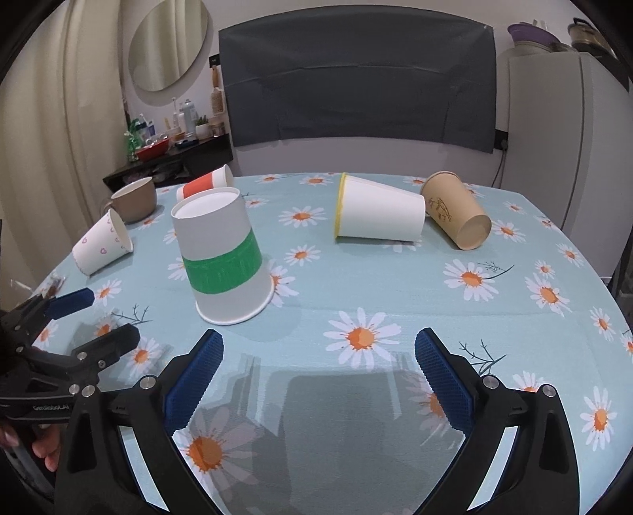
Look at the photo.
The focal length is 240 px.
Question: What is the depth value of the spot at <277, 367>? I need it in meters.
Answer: 0.153 meters.

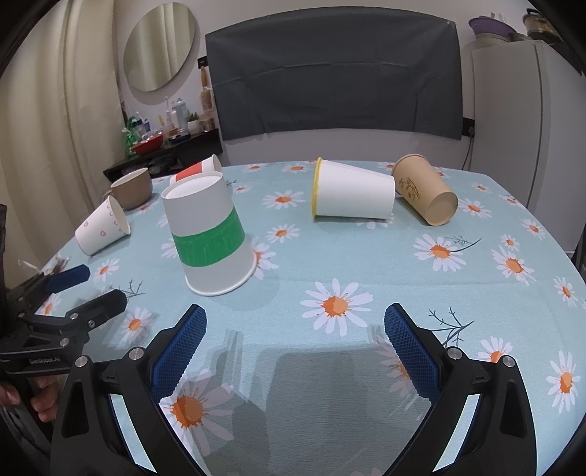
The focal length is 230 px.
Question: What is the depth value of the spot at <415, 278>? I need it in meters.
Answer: 0.178 meters.

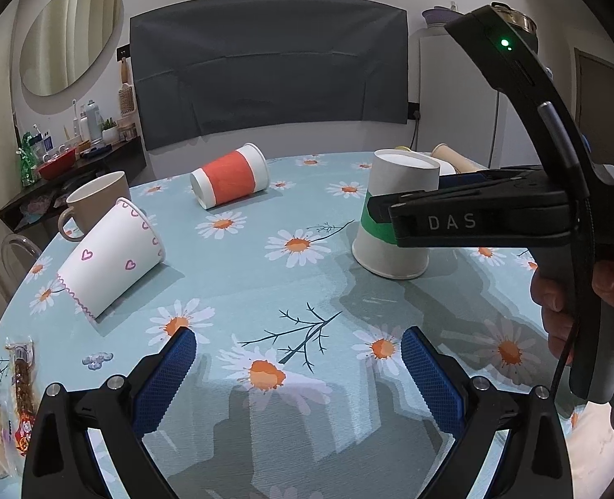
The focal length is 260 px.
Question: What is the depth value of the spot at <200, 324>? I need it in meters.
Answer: 0.165 meters.

